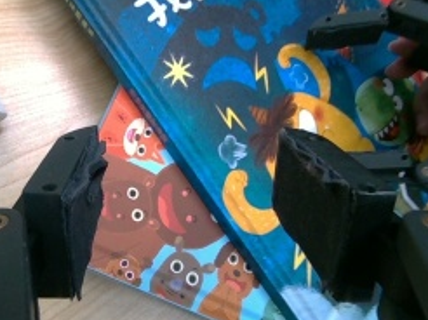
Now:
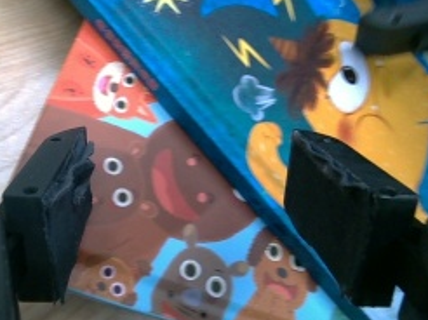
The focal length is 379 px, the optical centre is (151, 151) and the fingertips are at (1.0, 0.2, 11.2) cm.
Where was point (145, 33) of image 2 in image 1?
[162, 101]
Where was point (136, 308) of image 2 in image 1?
[140, 288]
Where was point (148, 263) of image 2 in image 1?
[150, 260]
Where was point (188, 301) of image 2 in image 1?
[173, 287]
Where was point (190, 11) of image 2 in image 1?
[195, 85]
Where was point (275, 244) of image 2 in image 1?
[235, 254]
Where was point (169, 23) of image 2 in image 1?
[179, 94]
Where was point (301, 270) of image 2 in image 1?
[250, 272]
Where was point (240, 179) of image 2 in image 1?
[216, 208]
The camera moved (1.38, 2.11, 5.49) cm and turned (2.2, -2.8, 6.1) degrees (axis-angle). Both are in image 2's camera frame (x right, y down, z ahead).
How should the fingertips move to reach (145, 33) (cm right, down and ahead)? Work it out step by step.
In image 1: (162, 101)
Lens distortion: small
With the camera's turn undone = (162, 101) rotated by (-2.2, 2.8, -6.1) degrees = (176, 114)
Parallax in y = 114 - 33 = 81 px
Pixels from centre = 114 - 151 = -37 px
Depth = (focal length * move down - pixels from centre * move ahead) / parallax = (379 * 2.11 - (-37) * 5.49) / 81 = (799.69 - (-203.13)) / 81 = 1002.82 / 81 = 12.4 cm
Right of the camera = (x - centre x) * depth / focal length = (145 - 151) * 12.4 / 379 = -0.2 cm
Down from the camera = (y - centre y) * depth / focal length = (33 - 151) * 12.4 / 379 = -3.9 cm
Offset = (right, down, depth) - fingertips = (-0.2, -3.9, 12.4) - (1.0, 0.2, 11.2) = (-1.2, -4.1, 1.2) cm
Between the fingers? no
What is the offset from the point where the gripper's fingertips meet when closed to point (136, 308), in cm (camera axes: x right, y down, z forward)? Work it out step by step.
In image 1: (140, 288)
Lens distortion: small
With the camera's turn undone = (140, 288) rotated by (-2.2, 2.8, -6.1) degrees = (174, 304)
Parallax in x = 174 - 136 = 38 px
Pixels from centre = 174 - 151 = 23 px
Depth = (focal length * move right - pixels from centre * move ahead) / parallax = (379 * 1.38 - 23 * 5.49) / 38 = (523.02 - 126.27) / 38 = 396.75 / 38 = 10.4 cm
Right of the camera = (x - centre x) * depth / focal length = (136 - 151) * 10.4 / 379 = -0.4 cm
Down from the camera = (y - centre y) * depth / focal length = (308 - 151) * 10.4 / 379 = 4.3 cm
Offset = (right, down, depth) - fingertips = (-0.4, 4.3, 10.4) - (1.0, 0.2, 11.2) = (-1.4, 4.1, -0.8) cm
Between the fingers? no
